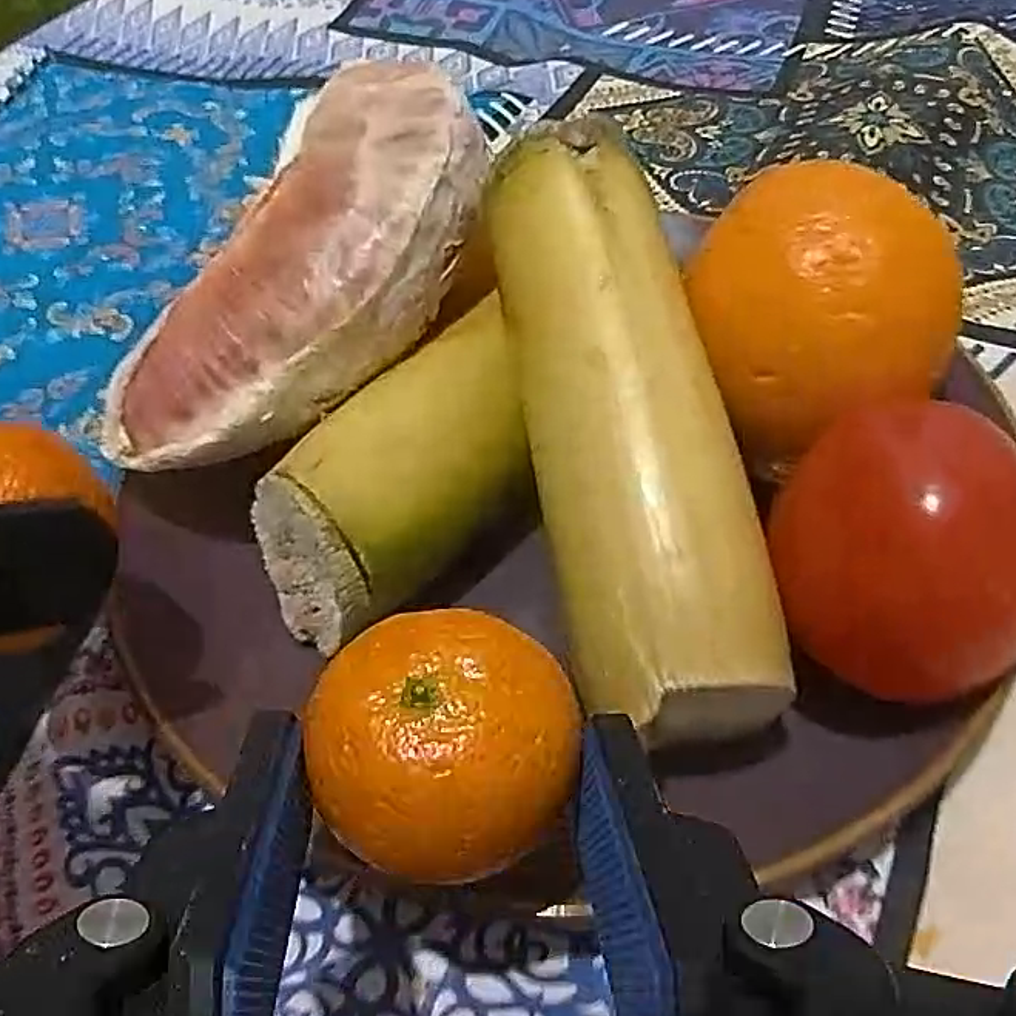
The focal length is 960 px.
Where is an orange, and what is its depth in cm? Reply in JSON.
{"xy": [825, 304], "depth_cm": 15.1}
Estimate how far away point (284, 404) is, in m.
0.180
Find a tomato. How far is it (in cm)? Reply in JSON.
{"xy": [910, 551], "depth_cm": 12.6}
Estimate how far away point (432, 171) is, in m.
0.173
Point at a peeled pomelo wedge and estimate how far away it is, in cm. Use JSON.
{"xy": [309, 312], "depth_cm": 17.6}
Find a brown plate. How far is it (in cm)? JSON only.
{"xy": [864, 828], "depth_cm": 12.6}
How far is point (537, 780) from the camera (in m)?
0.106
